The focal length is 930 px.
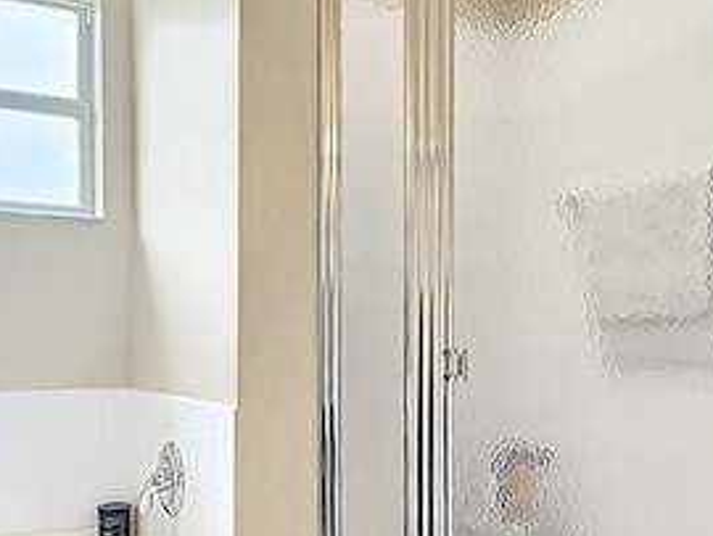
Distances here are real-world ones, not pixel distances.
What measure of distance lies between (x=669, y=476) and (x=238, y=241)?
1132 mm

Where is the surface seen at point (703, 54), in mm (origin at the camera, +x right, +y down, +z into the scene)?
(811, -494, 2191)

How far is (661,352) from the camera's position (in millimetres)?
2143

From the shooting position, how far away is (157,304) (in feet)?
7.87

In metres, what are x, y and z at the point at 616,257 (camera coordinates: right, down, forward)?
(0.60, -0.02, 2.15)

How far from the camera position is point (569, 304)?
214 centimetres

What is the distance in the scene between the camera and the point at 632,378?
2.14 metres

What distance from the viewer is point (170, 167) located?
92.0 inches

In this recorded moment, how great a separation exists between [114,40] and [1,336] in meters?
0.84

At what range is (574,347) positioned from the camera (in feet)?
7.02

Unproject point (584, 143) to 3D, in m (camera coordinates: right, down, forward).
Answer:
(0.53, -0.28, 2.16)

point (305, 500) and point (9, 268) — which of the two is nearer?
point (305, 500)

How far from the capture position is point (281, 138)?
2027 mm

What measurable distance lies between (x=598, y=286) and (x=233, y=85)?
3.08 ft

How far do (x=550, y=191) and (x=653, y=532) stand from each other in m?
0.83

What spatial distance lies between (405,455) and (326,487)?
196 mm

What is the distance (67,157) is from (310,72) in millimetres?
841

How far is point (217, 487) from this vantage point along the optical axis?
6.64ft

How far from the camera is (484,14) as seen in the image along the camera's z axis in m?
2.16

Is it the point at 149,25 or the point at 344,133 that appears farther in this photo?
the point at 149,25
